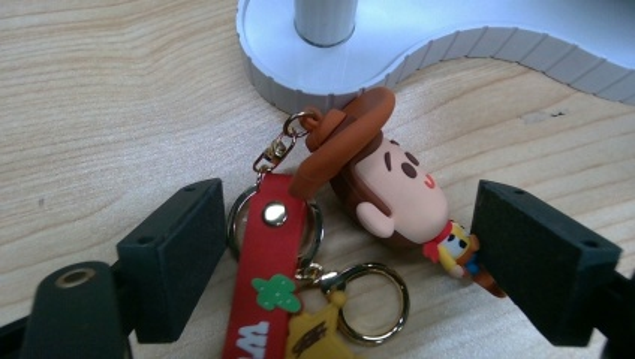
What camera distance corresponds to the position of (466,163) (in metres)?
0.113

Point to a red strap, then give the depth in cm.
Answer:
[267, 275], 8.7 cm

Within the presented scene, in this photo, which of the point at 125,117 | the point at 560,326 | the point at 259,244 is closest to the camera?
the point at 560,326

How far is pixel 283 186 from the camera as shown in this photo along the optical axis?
0.292ft

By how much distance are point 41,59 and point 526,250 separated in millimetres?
160

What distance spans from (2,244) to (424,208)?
12.5cm

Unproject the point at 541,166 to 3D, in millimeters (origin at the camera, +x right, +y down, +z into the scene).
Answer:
(79, -5, 114)

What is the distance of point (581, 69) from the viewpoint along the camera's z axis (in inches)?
4.51

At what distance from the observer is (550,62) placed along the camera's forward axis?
11.7cm

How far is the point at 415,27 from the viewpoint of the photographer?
109mm

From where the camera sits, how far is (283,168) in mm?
109

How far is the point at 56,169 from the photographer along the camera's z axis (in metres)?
0.105

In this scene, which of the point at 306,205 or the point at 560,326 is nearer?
the point at 560,326

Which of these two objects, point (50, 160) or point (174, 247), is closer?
point (174, 247)

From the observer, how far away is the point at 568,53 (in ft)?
0.367

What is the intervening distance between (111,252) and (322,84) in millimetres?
84

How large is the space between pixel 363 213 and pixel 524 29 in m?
0.087

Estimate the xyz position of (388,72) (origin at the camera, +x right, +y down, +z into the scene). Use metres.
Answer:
(0.022, -0.034, 0.102)
